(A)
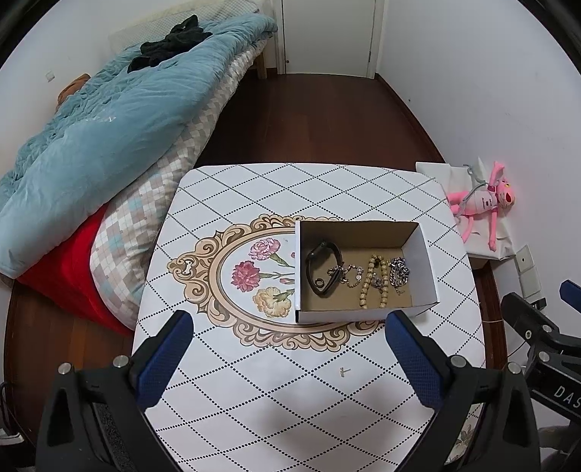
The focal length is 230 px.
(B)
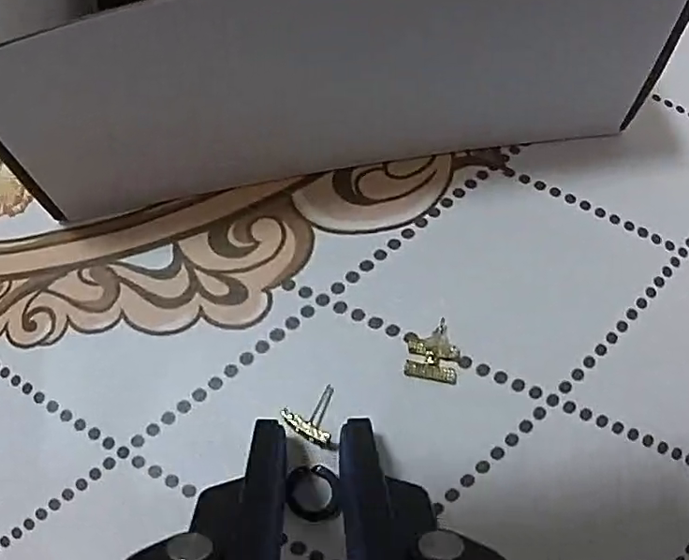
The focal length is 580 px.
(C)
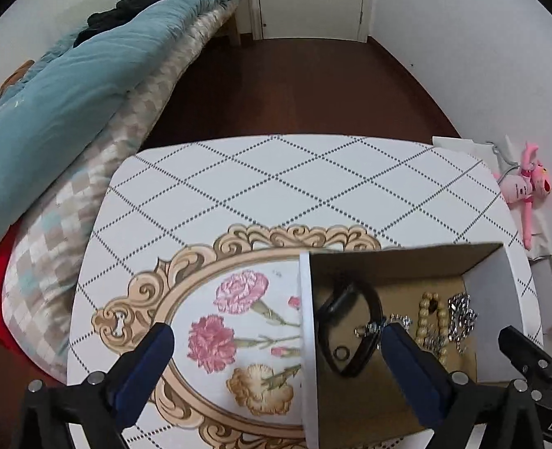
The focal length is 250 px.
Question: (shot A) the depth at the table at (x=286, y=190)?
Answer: Roughly 16.5 inches.

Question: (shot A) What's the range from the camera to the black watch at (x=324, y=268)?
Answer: Close to 13.2 inches.

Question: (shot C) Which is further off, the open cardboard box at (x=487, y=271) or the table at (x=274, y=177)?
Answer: The table is deeper.

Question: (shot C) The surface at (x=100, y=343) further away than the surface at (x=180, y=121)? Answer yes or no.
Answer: no

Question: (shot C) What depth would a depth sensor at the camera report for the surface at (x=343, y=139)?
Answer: I'd estimate 11.8 inches.

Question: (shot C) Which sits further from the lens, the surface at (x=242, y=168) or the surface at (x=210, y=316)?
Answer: That's the surface at (x=242, y=168).

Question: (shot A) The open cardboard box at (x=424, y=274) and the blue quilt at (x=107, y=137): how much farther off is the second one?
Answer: 2.0 inches more distance.

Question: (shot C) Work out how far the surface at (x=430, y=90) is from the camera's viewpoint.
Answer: 40.1 inches.

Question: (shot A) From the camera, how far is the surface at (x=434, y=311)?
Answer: Roughly 11.5 inches from the viewpoint.

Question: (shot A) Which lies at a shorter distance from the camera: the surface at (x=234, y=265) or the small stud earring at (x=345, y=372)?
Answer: Pretty sure it's the small stud earring at (x=345, y=372).

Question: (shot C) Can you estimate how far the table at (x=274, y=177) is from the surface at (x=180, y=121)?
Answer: Best guess: 39.6 inches.

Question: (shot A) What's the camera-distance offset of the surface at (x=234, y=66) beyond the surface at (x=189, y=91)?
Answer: by 14.8 inches

